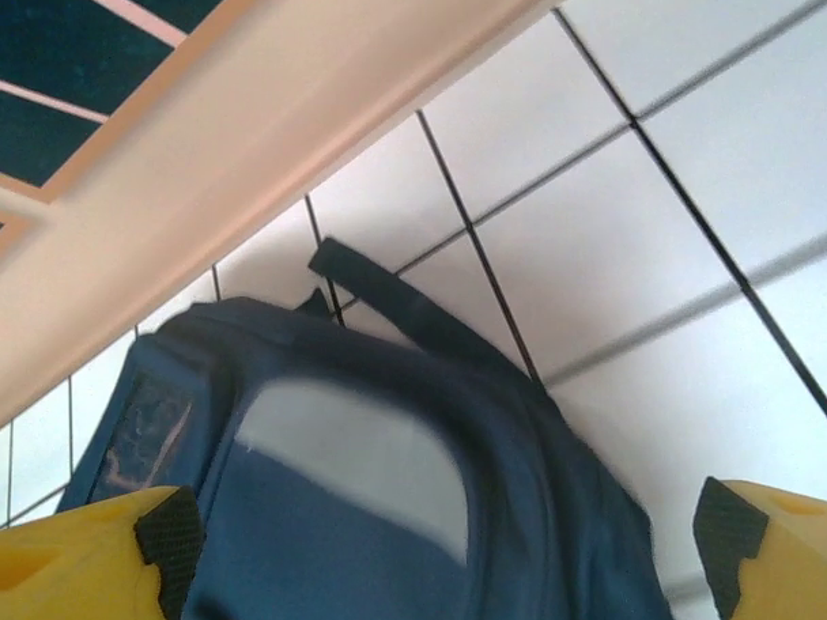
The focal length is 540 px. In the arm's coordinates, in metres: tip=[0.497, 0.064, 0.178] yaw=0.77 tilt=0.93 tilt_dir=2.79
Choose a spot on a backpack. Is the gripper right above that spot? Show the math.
Backpack: at (328, 420)
Going straight down, the gripper lands at: (642, 505)
Gap right in the image ≈ -0.094 m
Gap up in the image ≈ 0.032 m
Image right, in the arm's axes = (cos(yaw), sin(yaw)) = (cos(0.77), sin(0.77)) = (0.718, 0.696)
Image up, in the arm's axes = (-sin(yaw), cos(yaw)) = (-0.696, 0.718)
Move = gap right · image right + gap up · image up = -0.094 · (0.718, 0.696) + 0.032 · (-0.696, 0.718) = (-0.090, -0.042) m
New position = tip + move = (0.497, 0.064) + (-0.090, -0.042) = (0.407, 0.022) m
Length of the move = √((-0.090)² + (-0.042)²) = 0.099 m
Lined up (within 0.02 m)? 0.099 ≥ 0.02, so no
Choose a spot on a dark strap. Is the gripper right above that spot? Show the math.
Dark strap: at (395, 298)
Going straight down, the gripper lands at: (642, 505)
Gap right in the image ≈ -0.123 m
Gap up in the image ≈ 0.117 m
Image right, in the arm's axes = (cos(yaw), sin(yaw)) = (cos(0.77), sin(0.77)) = (0.718, 0.696)
Image up, in the arm's axes = (-sin(yaw), cos(yaw)) = (-0.696, 0.718)
Move = gap right · image right + gap up · image up = -0.123 · (0.718, 0.696) + 0.117 · (-0.696, 0.718) = (-0.170, -0.002) m
New position = tip + move = (0.497, 0.064) + (-0.170, -0.002) = (0.327, 0.062) m
Length of the move = √((-0.170)² + (-0.002)²) = 0.170 m
Lined up (within 0.02 m)? 0.170 ≥ 0.02, so no
